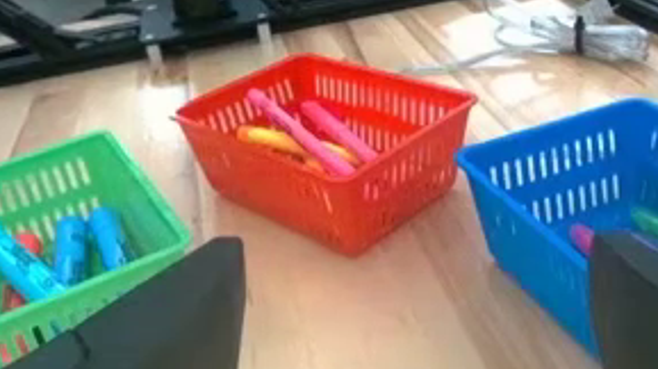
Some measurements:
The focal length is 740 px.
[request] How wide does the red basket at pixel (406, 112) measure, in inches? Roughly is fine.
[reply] 7 in.
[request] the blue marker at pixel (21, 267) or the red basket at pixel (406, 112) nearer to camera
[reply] The blue marker.
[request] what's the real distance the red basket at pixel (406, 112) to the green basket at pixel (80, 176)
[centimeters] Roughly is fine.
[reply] 20 cm.
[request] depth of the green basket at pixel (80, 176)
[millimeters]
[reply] 429 mm.
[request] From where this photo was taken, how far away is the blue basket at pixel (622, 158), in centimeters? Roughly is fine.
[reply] 39 cm.
